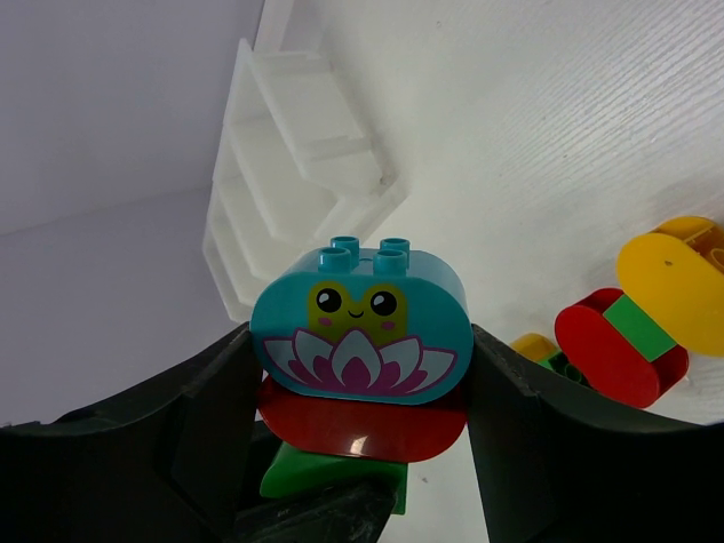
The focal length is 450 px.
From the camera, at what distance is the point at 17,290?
2.360ft

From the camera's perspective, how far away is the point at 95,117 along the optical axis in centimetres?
58.8

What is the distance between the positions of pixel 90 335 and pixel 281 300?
0.754 metres

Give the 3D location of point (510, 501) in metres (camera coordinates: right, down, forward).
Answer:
(0.032, 0.049, 0.095)

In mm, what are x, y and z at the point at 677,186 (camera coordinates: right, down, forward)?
(150, -40, 212)

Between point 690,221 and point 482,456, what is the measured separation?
0.169 metres

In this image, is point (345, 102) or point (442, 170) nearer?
point (442, 170)

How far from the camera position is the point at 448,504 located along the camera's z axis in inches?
19.65

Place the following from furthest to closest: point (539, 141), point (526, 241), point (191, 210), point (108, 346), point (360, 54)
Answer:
point (191, 210) > point (108, 346) > point (360, 54) > point (526, 241) > point (539, 141)

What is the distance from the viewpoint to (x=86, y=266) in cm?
76.9

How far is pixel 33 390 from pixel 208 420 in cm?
77.1

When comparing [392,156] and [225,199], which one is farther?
[225,199]

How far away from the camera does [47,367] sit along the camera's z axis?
70.1 cm

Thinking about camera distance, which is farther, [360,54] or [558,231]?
[360,54]

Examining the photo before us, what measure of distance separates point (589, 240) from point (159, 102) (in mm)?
588

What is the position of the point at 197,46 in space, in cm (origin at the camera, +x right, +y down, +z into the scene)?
(-20.5, -28.0, 55.3)

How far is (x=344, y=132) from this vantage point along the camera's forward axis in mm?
400

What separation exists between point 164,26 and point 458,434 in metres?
0.559

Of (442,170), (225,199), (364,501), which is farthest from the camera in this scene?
(225,199)

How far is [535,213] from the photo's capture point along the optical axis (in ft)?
0.932

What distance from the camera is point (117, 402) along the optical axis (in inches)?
3.25

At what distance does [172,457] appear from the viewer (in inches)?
3.08

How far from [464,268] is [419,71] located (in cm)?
15.2
